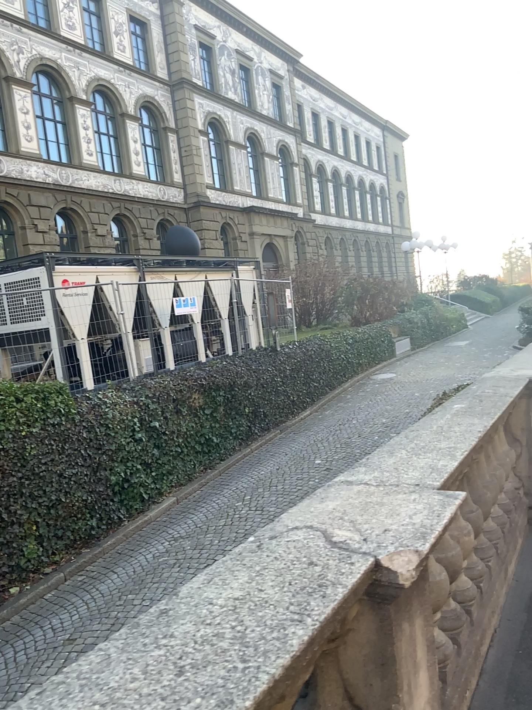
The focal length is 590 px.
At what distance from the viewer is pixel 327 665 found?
148cm

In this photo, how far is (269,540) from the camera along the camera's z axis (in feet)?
4.50

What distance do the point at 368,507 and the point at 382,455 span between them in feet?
1.83

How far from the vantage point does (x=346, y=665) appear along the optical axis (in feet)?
4.83

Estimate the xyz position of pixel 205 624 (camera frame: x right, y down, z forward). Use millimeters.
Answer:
(-104, 481, 1021)

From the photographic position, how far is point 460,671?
228 centimetres

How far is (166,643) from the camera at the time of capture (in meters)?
0.97

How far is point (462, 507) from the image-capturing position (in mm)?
2877

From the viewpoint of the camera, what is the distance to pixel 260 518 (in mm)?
1557

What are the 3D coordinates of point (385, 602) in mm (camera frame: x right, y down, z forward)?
(290, 613, 1414)

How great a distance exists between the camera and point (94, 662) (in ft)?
3.12

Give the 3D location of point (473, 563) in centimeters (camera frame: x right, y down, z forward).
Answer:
(102, 105, 287)

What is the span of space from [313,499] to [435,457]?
1.96 ft

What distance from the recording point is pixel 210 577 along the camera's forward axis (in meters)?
1.22
